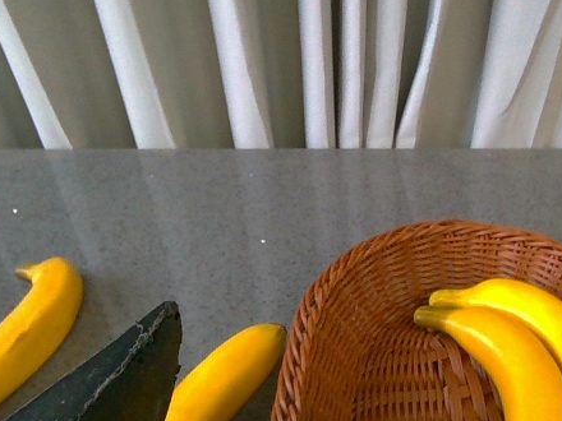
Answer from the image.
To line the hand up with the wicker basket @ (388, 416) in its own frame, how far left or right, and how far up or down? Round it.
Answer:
It's 0.02 m right and 0.21 m down.
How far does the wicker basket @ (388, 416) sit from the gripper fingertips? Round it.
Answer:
It's 0.25 m.
